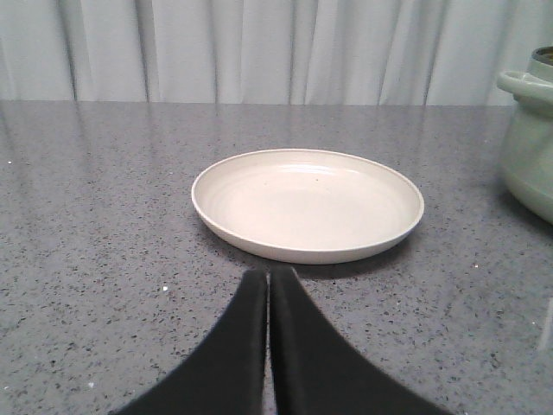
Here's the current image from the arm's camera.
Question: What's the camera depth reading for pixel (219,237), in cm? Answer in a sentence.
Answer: In this image, the depth of pixel (219,237) is roughly 34.9 centimeters.

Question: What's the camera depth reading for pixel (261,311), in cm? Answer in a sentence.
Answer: In this image, the depth of pixel (261,311) is roughly 9.1 centimeters.

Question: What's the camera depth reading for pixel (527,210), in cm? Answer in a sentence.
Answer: In this image, the depth of pixel (527,210) is roughly 40.1 centimeters.

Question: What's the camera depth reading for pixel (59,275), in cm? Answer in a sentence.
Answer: In this image, the depth of pixel (59,275) is roughly 30.3 centimeters.

